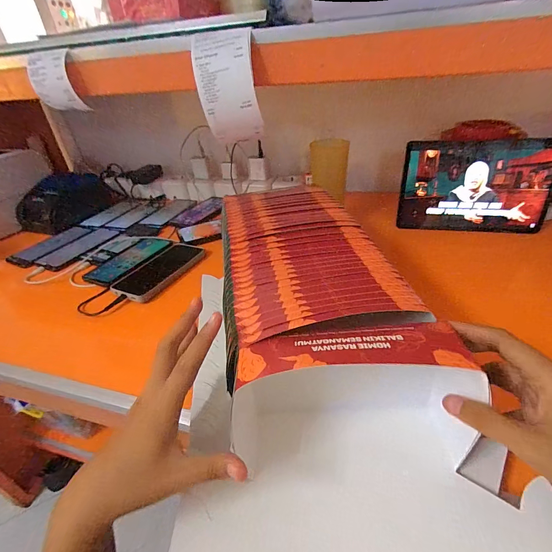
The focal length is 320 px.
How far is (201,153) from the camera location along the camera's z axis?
83.3 centimetres

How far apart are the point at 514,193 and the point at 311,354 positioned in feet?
1.861

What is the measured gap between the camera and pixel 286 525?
0.265 m

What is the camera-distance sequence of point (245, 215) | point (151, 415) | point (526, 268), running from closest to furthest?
point (151, 415), point (245, 215), point (526, 268)

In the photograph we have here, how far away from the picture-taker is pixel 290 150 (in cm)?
85.6

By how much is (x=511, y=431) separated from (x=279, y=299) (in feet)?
0.625

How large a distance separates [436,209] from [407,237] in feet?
0.597

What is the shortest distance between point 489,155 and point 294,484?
597 mm

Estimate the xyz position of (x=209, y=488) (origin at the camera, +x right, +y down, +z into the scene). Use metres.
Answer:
(-0.057, 0.182, 0.273)

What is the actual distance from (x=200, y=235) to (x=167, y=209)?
0.203m

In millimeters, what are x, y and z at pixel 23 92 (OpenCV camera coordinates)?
(-449, -326, 565)

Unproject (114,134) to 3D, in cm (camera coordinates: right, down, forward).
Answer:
(-48.6, -42.4, 95.5)

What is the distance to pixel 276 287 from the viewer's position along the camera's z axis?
308 millimetres

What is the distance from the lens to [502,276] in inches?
27.24

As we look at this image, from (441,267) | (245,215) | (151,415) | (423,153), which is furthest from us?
(441,267)

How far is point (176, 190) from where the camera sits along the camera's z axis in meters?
0.895

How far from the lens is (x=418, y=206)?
61.9 cm

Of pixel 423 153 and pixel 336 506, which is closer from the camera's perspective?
pixel 336 506

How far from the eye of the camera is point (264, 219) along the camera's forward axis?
0.429 metres

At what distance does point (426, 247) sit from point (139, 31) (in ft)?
2.319

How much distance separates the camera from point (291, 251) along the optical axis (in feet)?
1.178

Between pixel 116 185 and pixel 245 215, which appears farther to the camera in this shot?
pixel 116 185

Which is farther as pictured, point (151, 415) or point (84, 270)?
point (84, 270)
